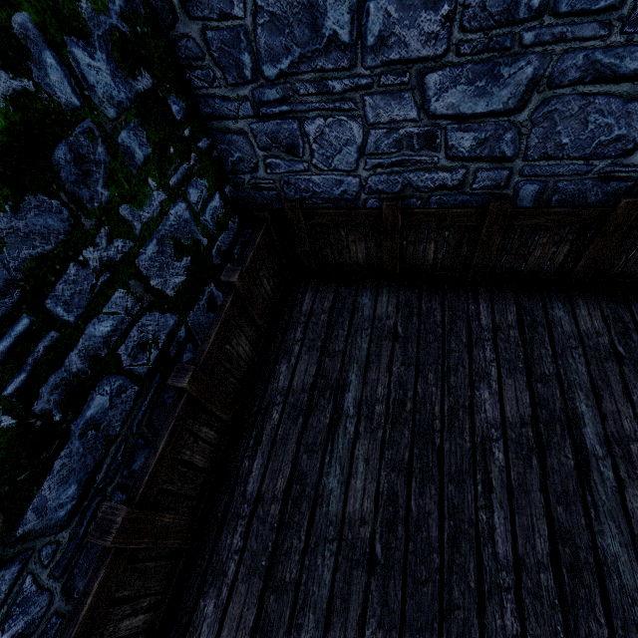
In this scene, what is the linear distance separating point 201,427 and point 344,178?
2548mm

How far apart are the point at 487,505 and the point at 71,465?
2.90 meters

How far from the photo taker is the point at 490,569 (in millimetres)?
2250

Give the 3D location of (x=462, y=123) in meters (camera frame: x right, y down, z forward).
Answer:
(1.08, -1.48, 2.41)

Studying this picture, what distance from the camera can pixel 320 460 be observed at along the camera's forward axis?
287 centimetres

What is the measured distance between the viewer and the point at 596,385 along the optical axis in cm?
283

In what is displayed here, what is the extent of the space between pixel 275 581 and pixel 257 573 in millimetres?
155

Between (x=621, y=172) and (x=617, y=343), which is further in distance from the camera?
(x=617, y=343)

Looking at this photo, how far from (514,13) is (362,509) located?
3522 mm

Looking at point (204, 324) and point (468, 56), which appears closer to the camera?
point (468, 56)

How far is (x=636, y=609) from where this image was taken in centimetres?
203

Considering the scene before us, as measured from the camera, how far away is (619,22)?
1.82 m

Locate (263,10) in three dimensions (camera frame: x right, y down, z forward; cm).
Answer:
(-37, -205, 212)

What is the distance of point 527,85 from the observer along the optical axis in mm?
2141

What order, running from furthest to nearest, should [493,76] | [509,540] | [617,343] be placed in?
[617,343]
[509,540]
[493,76]

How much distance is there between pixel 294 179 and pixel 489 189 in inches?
70.0

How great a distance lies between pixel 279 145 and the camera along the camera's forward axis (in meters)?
2.86

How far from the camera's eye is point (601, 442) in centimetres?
258

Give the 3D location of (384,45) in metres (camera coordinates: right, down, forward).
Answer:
(0.44, -1.83, 2.13)

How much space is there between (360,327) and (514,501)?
2031 millimetres

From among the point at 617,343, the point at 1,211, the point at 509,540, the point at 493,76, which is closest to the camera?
the point at 1,211

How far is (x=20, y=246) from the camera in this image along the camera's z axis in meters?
1.58

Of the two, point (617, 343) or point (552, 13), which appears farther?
point (617, 343)
